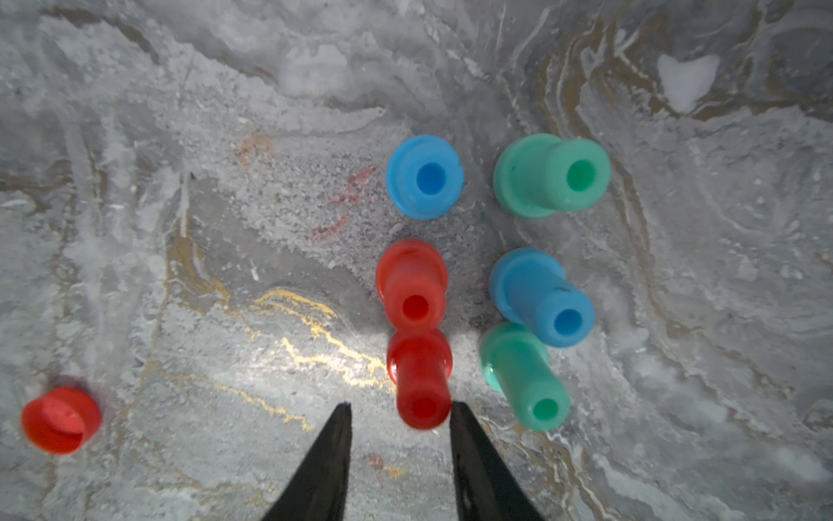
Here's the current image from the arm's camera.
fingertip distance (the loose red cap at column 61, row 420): 158 mm.
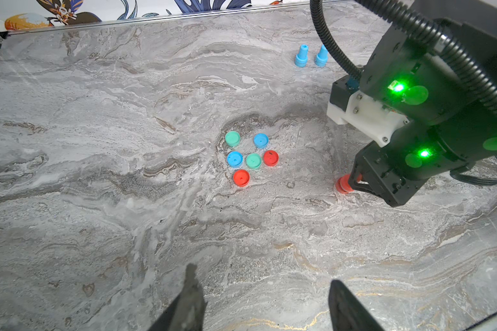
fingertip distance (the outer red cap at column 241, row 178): 261 mm.
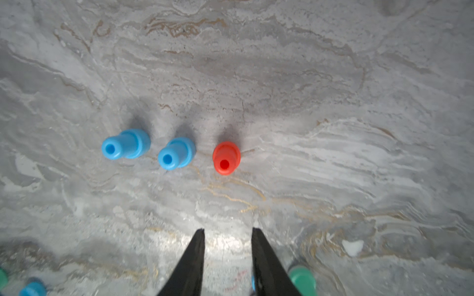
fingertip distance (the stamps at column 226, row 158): 53 mm.
